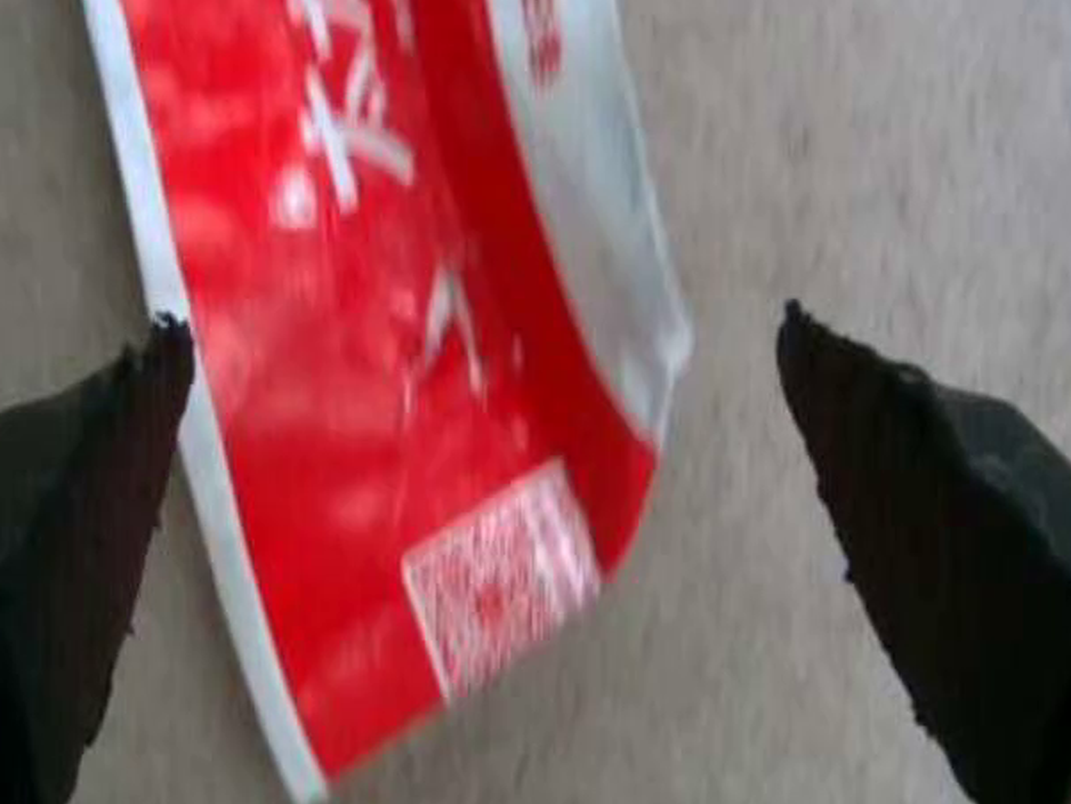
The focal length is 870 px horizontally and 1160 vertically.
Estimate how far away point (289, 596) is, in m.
0.168
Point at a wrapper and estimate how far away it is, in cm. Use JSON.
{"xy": [370, 264], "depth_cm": 18.0}
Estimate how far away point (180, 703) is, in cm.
17.5
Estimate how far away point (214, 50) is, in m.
0.175
